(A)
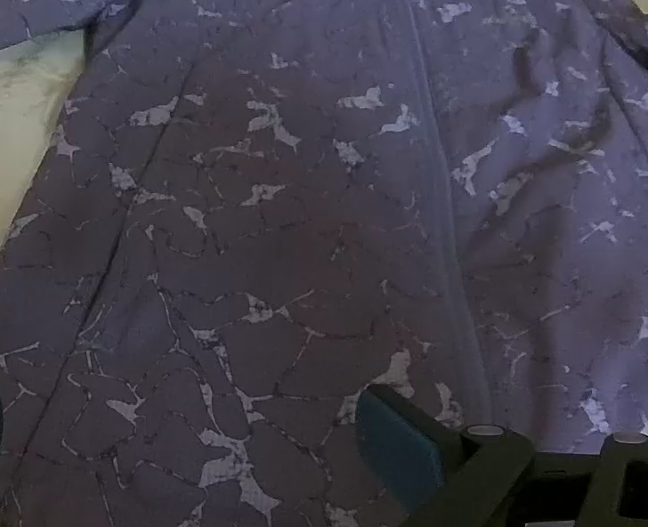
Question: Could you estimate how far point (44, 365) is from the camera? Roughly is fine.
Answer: 24 cm

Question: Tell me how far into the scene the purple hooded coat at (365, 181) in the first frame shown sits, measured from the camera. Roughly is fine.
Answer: 33 cm

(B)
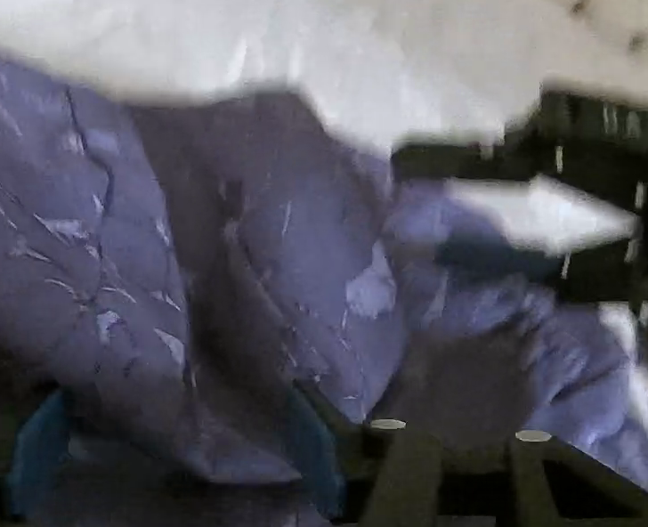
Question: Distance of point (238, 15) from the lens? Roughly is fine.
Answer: 57 cm

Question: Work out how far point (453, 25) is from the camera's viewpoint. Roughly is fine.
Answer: 86 cm

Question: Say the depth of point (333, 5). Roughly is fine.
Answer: 73 cm

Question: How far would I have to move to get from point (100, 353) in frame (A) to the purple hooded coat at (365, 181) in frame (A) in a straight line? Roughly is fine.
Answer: 16 cm

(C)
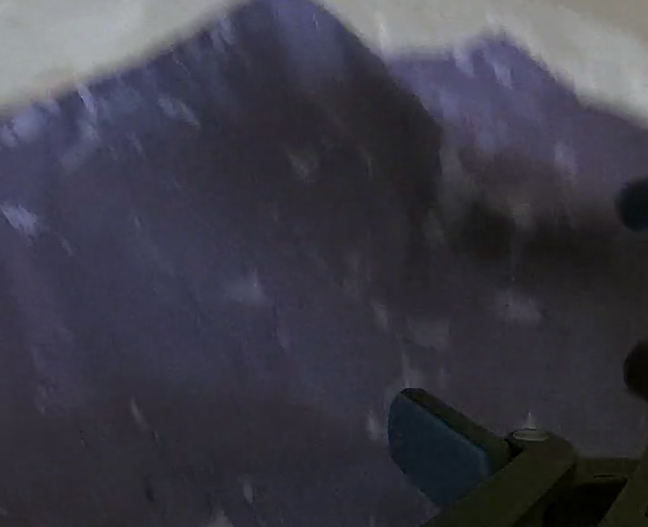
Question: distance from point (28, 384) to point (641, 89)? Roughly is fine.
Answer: 51 cm

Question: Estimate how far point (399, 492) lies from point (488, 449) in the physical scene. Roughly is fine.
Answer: 10 cm

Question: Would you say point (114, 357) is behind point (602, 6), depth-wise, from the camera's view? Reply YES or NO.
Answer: NO

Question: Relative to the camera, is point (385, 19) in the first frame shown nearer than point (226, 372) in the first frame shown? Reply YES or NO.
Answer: NO

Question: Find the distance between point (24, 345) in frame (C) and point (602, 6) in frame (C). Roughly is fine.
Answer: 68 cm

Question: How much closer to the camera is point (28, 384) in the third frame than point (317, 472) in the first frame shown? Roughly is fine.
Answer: 4 cm

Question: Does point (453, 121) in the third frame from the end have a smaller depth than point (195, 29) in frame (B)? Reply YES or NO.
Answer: YES

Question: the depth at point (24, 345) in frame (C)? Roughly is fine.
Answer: 21 cm

